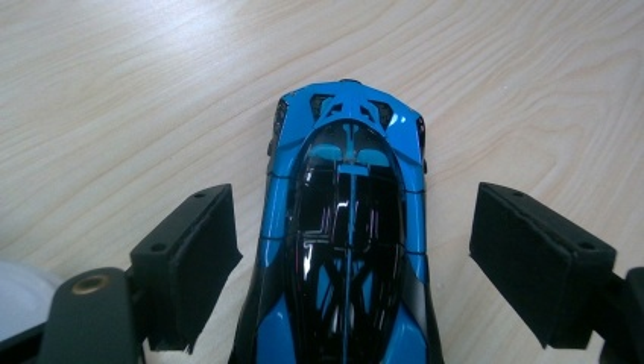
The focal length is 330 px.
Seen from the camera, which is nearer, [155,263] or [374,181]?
[155,263]

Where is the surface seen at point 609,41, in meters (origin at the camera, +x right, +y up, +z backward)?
(0.196, 0.096, -0.224)

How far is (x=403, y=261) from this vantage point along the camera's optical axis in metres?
0.109

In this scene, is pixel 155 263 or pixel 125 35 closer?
pixel 155 263

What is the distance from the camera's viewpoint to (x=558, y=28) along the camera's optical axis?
0.225 metres

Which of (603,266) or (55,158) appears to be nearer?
(603,266)

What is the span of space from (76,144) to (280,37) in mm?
122

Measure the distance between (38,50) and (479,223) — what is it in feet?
0.746

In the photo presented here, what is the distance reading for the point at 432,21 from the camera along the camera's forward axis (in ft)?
0.708

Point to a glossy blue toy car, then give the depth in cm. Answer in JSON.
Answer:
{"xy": [345, 251], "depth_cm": 10.7}

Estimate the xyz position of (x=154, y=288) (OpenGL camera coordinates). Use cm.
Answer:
(-3.3, -2.1, -6.5)

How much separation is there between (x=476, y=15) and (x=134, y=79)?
218 mm

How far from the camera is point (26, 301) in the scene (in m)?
0.111

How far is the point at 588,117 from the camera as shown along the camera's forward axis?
191 millimetres

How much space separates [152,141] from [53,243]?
0.058 metres

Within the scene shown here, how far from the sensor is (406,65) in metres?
0.196

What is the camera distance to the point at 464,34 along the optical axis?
214 millimetres

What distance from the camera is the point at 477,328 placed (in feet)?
0.441
